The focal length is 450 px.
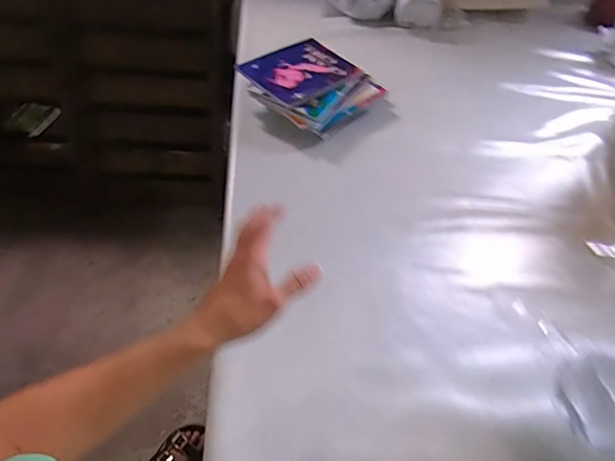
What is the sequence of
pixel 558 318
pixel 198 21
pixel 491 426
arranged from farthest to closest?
1. pixel 198 21
2. pixel 558 318
3. pixel 491 426

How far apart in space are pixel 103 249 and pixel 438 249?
1.200m

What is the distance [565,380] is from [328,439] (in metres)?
0.267

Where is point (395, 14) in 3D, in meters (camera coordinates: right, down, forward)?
(0.208, -0.515, 1.066)

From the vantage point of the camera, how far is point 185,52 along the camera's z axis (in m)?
1.445

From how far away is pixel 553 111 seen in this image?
0.947m

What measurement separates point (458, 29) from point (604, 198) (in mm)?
588

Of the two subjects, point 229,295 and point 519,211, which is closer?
point 229,295

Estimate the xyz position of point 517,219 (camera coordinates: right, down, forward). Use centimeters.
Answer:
(33.9, -1.7, 72.6)

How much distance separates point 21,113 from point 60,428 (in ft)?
5.054

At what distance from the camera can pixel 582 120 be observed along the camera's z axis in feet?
3.052

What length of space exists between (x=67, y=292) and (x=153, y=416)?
0.537m

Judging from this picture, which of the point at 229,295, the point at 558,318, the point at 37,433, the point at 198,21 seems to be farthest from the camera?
the point at 198,21

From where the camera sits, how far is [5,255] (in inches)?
57.12

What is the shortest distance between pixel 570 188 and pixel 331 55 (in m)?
0.503

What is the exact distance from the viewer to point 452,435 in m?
0.500

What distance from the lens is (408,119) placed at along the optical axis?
872mm

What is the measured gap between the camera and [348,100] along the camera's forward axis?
817 mm

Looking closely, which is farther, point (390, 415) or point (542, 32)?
point (542, 32)

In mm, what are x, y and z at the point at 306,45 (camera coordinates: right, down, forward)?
(-3, -363, 879)

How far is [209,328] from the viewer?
1.189ft

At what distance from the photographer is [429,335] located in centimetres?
58.3

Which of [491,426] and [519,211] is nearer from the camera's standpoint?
[491,426]
